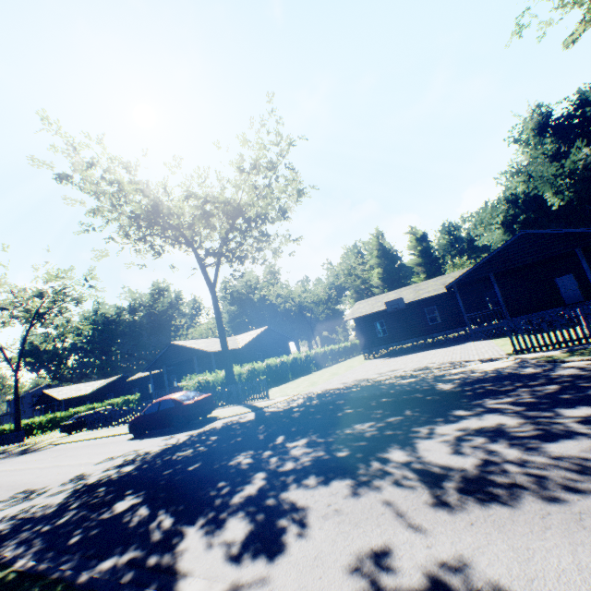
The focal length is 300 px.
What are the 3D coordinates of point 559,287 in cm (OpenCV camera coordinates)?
(2097, -62, 2350)

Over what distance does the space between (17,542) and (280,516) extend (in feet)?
17.3

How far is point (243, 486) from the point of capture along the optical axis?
5406 mm

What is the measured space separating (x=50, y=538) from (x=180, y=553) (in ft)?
11.0

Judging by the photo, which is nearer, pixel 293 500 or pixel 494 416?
pixel 293 500

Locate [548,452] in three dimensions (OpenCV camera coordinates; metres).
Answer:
(3.42, 2.12, 4.00)

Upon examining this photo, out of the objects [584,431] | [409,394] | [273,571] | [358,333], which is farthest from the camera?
[358,333]

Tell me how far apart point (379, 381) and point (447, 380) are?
399 centimetres

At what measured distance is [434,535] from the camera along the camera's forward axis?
2979 millimetres

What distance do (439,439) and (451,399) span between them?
2803 mm

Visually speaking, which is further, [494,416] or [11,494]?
[11,494]

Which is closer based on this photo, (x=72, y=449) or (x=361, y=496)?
(x=361, y=496)

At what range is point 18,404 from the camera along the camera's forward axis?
123ft

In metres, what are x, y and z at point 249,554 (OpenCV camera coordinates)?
(-0.53, 2.98, 3.40)

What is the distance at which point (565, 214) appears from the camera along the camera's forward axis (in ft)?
108

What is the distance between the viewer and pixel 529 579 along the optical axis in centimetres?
226

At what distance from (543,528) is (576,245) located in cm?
2383

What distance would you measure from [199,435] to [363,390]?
672 cm

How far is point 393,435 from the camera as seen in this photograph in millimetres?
6121

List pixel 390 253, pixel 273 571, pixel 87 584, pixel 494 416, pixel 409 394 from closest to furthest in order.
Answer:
pixel 273 571, pixel 87 584, pixel 494 416, pixel 409 394, pixel 390 253

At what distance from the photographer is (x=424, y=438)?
5.56 meters

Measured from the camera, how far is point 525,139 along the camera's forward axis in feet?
118

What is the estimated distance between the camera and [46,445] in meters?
22.5
